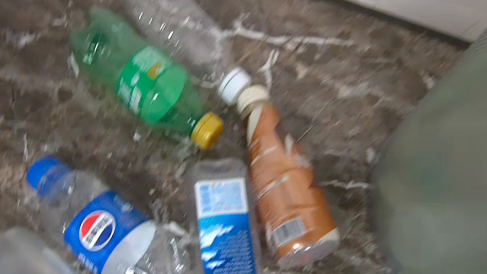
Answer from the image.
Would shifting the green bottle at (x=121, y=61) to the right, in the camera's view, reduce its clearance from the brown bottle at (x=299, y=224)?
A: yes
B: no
A

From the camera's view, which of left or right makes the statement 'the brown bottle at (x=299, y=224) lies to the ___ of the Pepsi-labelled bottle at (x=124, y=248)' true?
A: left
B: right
B

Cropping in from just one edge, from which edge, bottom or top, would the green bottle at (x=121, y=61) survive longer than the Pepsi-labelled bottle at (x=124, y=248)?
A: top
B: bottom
B

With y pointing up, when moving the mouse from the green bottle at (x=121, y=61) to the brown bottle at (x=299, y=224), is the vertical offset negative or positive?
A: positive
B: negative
B

